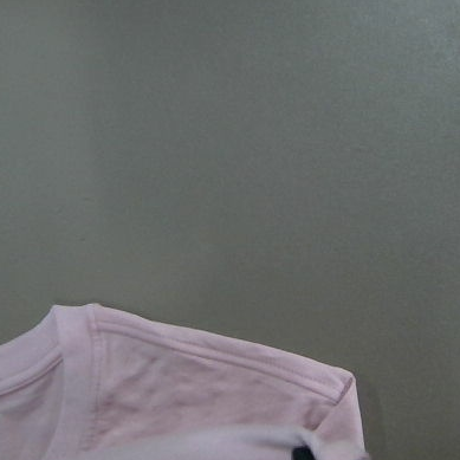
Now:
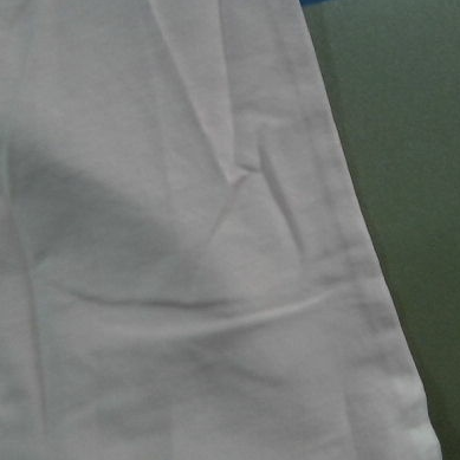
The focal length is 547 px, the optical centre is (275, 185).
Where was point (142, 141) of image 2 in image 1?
out of view
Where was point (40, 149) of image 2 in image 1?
out of view
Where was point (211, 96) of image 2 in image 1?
out of view
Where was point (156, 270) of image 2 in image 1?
out of view
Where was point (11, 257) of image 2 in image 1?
out of view
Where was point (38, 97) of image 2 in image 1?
out of view
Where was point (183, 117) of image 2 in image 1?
out of view
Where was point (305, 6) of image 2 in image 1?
out of view
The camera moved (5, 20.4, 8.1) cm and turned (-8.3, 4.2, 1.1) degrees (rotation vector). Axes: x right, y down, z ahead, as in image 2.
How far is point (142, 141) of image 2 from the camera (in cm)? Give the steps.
Match in image 1: out of view, so can't triangulate
Depth ≈ 17.8 cm
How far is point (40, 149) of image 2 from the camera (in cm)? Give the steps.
Match in image 1: out of view, so can't triangulate
Depth ≈ 18.2 cm
